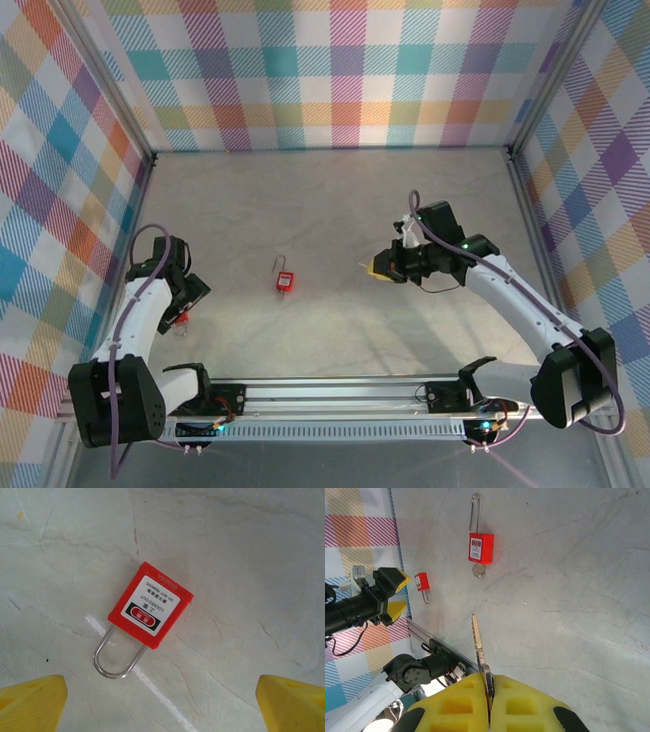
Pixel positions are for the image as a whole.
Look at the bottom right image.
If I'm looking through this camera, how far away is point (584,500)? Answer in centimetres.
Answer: 19.9
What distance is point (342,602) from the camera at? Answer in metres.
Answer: 0.379
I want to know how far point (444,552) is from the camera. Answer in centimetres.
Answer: 43.6
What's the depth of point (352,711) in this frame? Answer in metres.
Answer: 0.391
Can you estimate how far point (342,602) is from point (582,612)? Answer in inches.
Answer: 16.2
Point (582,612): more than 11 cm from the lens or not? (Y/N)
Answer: Y
